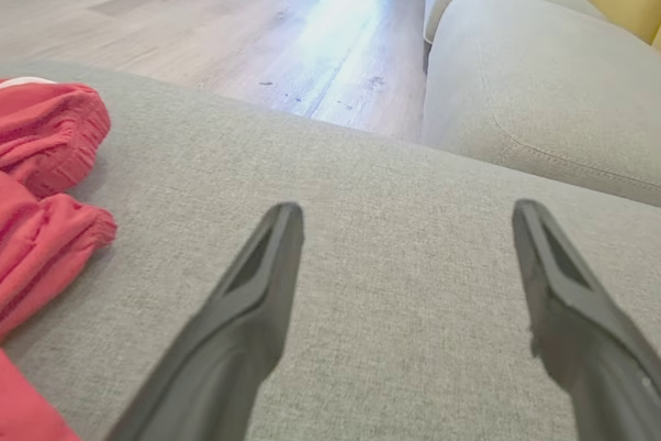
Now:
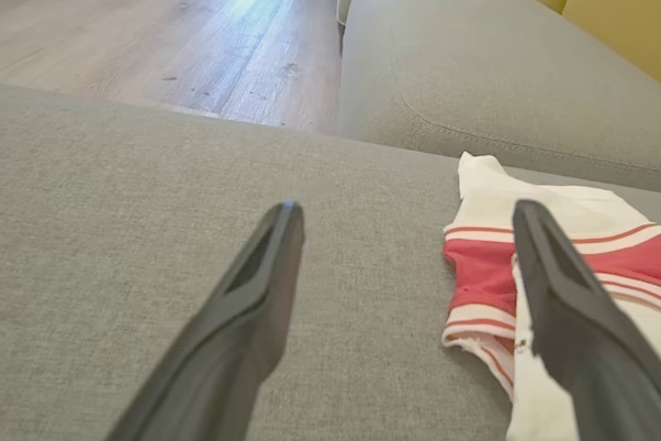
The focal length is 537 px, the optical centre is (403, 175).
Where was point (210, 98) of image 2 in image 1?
[301, 104]
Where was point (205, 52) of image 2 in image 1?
[299, 60]
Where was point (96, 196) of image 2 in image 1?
[247, 182]
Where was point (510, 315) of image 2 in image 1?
hidden
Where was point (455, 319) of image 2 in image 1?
hidden
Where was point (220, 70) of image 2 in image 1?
[311, 79]
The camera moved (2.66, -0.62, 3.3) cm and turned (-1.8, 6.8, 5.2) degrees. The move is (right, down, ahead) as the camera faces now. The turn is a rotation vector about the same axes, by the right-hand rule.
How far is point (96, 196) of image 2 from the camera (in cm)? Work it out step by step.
Same point in image 1: (247, 182)
Lens distortion: small
Without the rotation = (247, 182) rotated by (1.8, -6.8, -5.2) degrees = (176, 183)
Parallax in x = 176 − 96 = 80 px
Pixels from centre = 176 − 403 = -227 px
Depth = (focal length × move right − pixels from centre × move ahead) / parallax = (537 × 2.66 − (-227) × 3.3) / 80 = (1428.42 − (-749.1)) / 80 = 2177.52 / 80 = 27.2 cm
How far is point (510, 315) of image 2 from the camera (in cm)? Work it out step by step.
Same point in image 1: hidden, so can't triangulate
Depth by eye ≈ 23.0 cm
